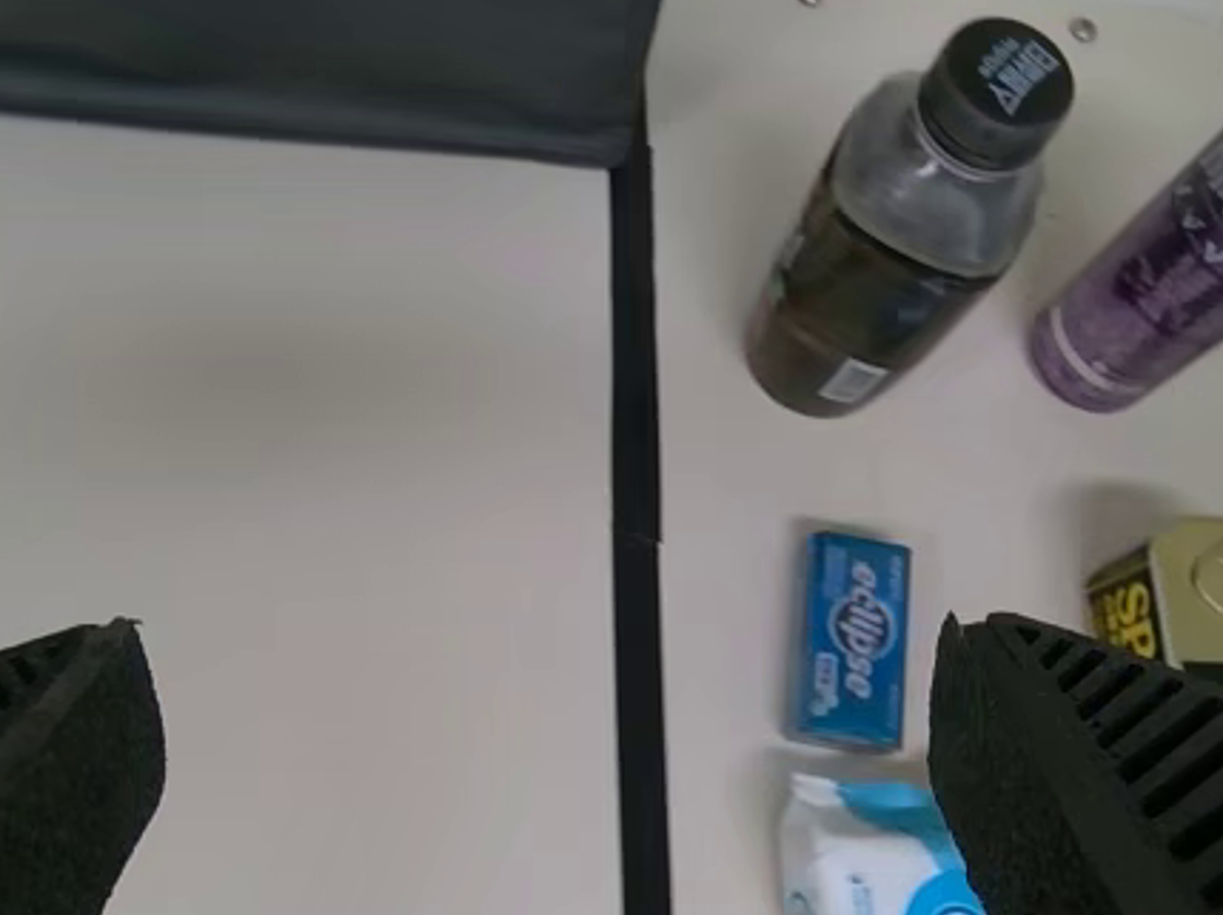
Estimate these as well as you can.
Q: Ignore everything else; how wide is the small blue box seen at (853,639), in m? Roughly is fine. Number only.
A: 0.04
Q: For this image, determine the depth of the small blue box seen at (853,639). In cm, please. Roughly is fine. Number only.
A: 41
